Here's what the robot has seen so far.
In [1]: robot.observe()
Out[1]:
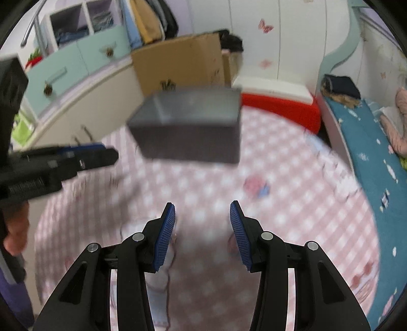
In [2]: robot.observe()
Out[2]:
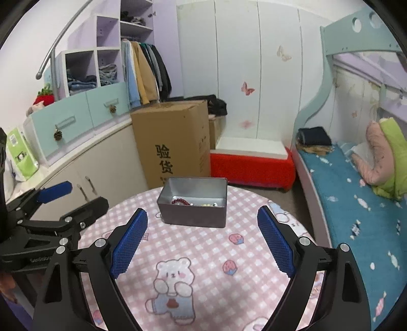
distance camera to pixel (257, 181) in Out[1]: 0.179 m.
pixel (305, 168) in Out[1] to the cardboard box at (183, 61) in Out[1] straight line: 0.731 m.
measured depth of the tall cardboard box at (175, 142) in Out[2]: 0.944 m.
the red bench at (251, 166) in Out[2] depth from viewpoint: 1.295 m.
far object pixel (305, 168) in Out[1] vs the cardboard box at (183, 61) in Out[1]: The cardboard box at (183, 61) in Out[1].
